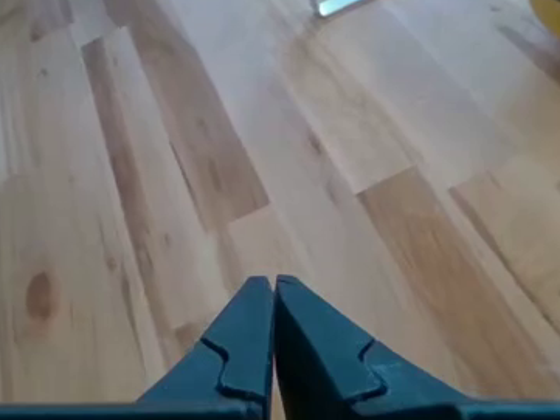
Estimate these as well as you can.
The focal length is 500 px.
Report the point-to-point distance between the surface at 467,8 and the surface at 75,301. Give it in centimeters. 31.7
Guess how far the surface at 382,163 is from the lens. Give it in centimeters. 30.0
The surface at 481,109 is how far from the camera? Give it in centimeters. 30.7
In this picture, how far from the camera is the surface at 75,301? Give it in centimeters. 28.9
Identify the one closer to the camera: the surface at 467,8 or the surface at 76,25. surface at 467,8
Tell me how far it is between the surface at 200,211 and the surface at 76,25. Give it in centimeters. 25.1
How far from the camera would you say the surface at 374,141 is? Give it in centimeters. 30.9
